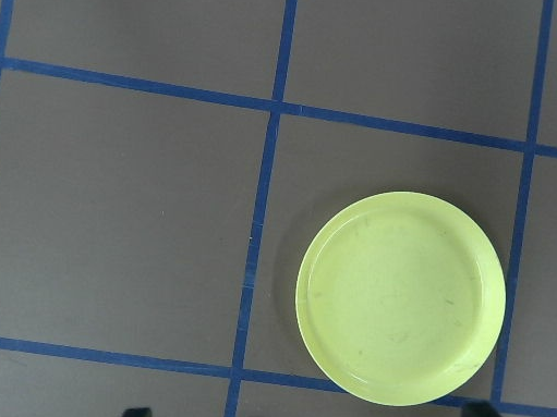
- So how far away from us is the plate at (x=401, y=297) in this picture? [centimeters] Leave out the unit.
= 44.8
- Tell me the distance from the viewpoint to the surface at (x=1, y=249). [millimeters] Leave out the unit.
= 421
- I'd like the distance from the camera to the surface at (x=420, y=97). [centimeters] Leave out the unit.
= 45.8
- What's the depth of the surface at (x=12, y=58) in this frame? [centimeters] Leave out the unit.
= 42.7
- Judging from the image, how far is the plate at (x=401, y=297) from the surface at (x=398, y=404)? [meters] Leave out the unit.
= 0.092
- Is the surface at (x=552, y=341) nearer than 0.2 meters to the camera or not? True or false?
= False
